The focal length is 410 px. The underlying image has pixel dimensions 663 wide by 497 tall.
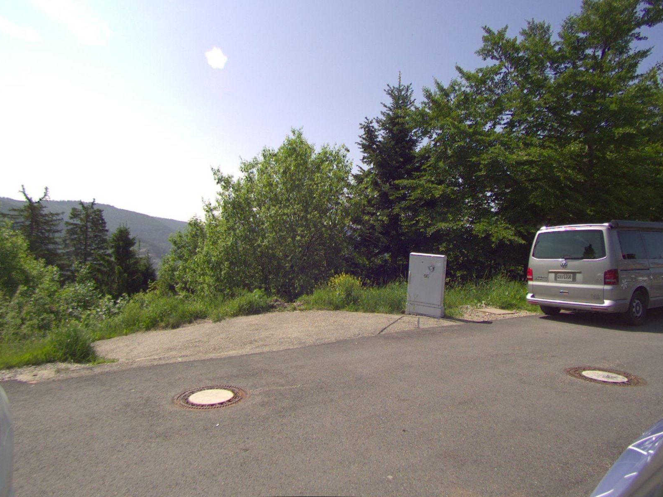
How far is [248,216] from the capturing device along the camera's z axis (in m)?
15.5

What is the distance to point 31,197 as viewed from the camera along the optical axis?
5049 centimetres

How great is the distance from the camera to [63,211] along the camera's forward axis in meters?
53.7

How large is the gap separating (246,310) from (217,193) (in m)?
7.03

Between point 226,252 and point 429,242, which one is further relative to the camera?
point 429,242

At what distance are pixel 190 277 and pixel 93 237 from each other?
4646 cm

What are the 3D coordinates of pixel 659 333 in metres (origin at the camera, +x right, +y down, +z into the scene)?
(5.62, 1.40, 7.39)

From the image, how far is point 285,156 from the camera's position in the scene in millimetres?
14273

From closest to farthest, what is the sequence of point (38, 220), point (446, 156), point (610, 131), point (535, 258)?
point (535, 258), point (610, 131), point (446, 156), point (38, 220)

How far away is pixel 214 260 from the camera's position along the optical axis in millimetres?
14603

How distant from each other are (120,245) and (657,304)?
3228cm

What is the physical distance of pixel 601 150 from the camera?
15.6m

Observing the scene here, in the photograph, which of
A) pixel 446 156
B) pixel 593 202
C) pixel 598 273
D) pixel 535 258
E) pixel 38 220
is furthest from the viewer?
pixel 38 220

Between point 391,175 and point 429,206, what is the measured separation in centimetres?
284

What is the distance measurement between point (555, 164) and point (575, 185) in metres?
2.31

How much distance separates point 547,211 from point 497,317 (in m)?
8.20

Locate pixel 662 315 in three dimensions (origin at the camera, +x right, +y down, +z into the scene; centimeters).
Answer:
(699, 137, 909)

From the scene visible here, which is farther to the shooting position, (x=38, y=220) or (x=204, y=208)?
(x=38, y=220)

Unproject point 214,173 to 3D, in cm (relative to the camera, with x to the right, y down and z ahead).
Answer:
(-431, -266, 1496)

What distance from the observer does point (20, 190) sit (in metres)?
48.9

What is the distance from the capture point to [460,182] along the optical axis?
49.0 ft

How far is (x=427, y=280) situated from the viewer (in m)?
9.15

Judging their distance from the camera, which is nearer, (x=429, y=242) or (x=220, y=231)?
(x=220, y=231)
